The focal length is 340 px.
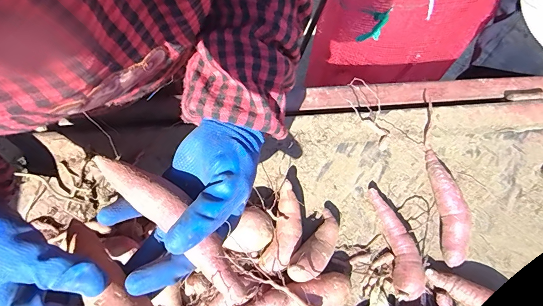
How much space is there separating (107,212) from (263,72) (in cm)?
17.2

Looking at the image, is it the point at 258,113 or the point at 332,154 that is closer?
the point at 258,113

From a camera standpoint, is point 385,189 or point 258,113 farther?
point 385,189

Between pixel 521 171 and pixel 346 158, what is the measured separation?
0.239 m

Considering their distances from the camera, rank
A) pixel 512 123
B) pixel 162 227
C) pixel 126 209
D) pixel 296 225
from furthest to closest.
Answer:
1. pixel 512 123
2. pixel 296 225
3. pixel 126 209
4. pixel 162 227

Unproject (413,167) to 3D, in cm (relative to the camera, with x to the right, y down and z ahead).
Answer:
(19.2, 2.0, 45.9)

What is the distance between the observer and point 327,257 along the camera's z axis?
1.256 ft

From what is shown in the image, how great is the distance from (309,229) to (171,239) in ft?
0.743

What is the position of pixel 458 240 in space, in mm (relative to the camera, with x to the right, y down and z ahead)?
(223, 104, 406)

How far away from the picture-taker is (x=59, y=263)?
24.2cm

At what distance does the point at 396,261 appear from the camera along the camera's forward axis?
402mm

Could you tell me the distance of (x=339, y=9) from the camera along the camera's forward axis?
0.609 m

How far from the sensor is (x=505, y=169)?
1.520 feet

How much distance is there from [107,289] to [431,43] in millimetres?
674

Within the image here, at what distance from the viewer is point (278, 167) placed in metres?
0.452

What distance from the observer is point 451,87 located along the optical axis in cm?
53.3

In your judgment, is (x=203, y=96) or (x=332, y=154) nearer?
(x=203, y=96)

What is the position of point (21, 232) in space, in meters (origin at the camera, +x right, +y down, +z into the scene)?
(-0.178, 0.056, 0.242)

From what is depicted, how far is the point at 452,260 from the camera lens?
1.323ft

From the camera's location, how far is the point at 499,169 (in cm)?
46.4

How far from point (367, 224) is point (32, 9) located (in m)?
0.400

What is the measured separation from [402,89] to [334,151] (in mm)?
170

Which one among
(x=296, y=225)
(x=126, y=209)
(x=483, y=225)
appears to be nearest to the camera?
(x=126, y=209)
